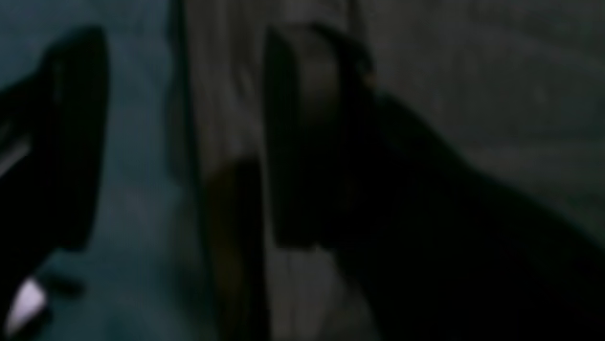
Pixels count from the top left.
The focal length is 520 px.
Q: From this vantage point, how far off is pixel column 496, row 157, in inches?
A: 8.4in
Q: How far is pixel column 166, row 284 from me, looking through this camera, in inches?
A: 7.7in
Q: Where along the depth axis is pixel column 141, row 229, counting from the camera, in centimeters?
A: 19.4cm
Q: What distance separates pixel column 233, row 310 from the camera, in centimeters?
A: 19.7cm
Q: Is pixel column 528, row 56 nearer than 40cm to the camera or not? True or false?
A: true
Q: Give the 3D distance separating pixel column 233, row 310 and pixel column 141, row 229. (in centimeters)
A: 4.5cm
